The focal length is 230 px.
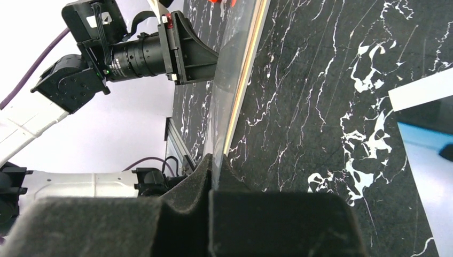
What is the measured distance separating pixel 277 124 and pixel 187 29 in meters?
0.181

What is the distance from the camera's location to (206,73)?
348 mm

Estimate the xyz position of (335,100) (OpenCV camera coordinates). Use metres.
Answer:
(0.106, -0.029, 0.225)

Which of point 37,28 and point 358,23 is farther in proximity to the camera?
point 37,28

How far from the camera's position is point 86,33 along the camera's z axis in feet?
1.020

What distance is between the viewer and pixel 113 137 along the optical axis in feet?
2.480

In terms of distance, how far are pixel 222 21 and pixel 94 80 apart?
243 millimetres

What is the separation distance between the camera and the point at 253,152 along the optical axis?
353mm

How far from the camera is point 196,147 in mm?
577

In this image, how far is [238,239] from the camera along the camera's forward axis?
1.17 inches

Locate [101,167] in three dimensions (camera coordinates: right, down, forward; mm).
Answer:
(-430, 125, 791)

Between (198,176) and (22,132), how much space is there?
374 mm

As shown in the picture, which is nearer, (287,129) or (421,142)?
(421,142)

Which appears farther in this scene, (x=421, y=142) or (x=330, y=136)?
(x=330, y=136)

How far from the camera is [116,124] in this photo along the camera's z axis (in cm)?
73.7

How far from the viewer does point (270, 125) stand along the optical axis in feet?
1.031

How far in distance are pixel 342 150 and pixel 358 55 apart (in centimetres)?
8.7
